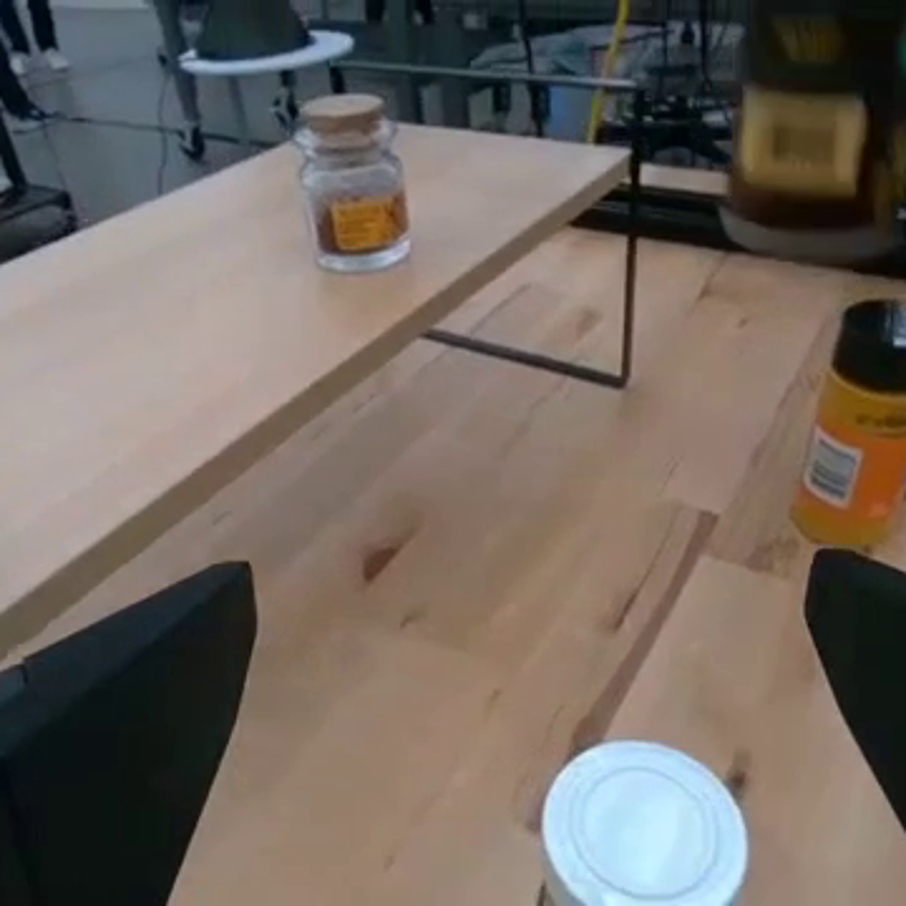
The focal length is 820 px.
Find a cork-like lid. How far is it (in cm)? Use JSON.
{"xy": [346, 114], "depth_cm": 29.7}
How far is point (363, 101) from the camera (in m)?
0.309
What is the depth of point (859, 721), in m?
0.094
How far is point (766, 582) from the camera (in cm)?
37.7
